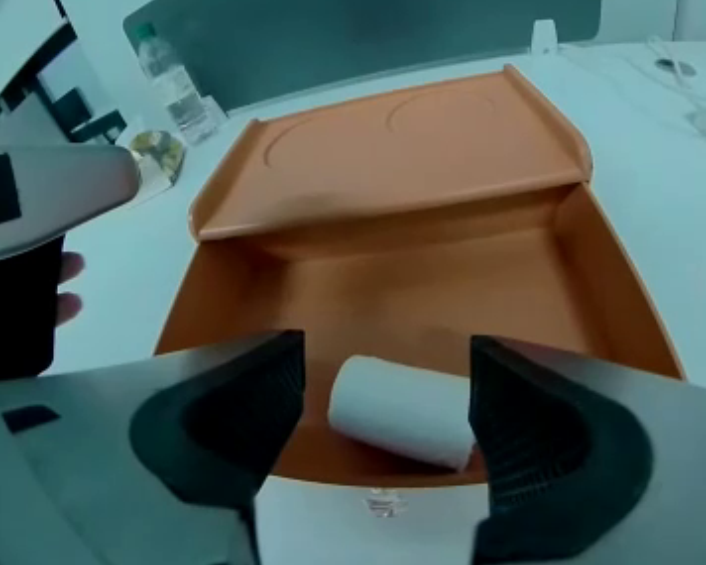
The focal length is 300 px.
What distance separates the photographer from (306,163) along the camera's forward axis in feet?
0.673

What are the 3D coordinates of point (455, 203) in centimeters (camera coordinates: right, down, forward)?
(5.5, -4.1, 15.1)

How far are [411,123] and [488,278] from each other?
4.86 inches

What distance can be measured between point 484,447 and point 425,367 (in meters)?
0.079

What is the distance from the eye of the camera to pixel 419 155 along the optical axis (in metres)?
0.173

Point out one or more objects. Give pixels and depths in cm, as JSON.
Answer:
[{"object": "orange box", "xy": [397, 260], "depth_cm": 21.2}, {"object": "white roll", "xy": [409, 411], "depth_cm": 12.6}]

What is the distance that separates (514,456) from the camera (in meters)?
0.076

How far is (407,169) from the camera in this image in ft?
0.556

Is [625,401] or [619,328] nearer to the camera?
[625,401]

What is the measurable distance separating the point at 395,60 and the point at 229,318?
0.446m

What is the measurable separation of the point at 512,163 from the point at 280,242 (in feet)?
0.541

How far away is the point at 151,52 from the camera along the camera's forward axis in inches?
13.47

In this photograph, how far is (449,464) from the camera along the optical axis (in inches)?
4.90

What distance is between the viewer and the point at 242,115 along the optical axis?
1.639 feet

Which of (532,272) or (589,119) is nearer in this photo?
(532,272)

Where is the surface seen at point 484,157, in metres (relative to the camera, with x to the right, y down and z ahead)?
(0.078, -0.070, 0.155)

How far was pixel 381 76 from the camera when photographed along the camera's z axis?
41.9 centimetres

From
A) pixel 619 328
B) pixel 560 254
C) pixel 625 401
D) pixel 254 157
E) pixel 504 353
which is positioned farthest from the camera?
pixel 254 157
